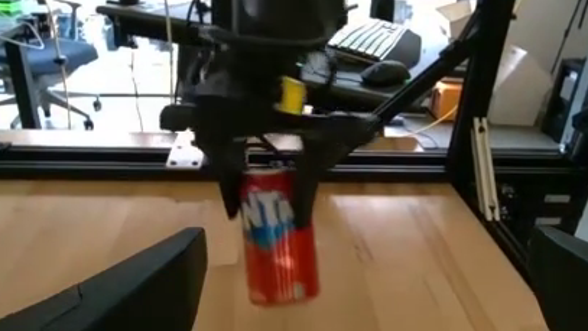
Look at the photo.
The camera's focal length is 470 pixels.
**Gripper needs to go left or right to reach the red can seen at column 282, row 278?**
left

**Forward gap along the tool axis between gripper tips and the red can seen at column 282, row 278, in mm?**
~239 mm

